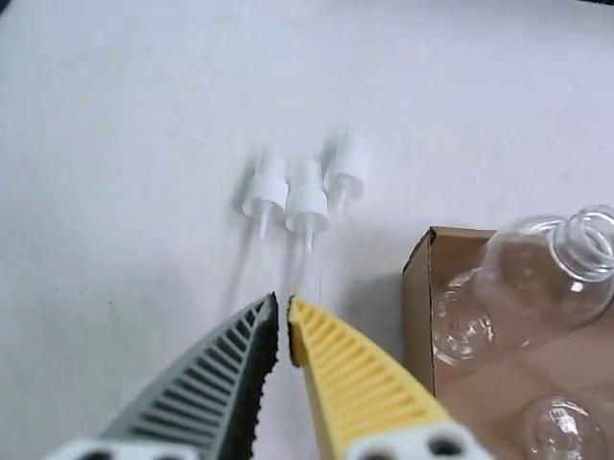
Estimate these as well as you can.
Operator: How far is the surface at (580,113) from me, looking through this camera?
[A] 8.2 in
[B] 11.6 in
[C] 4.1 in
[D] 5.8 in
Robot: B
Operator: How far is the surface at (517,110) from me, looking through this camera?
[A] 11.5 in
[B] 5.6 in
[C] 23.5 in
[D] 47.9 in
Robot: A
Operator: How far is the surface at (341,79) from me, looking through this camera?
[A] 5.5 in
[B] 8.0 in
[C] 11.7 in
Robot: C
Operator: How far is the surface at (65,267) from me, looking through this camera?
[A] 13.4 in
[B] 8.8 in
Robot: B
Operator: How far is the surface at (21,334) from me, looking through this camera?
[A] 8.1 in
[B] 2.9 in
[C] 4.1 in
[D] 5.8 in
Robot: A
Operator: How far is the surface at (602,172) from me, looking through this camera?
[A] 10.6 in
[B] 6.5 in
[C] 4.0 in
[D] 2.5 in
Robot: A
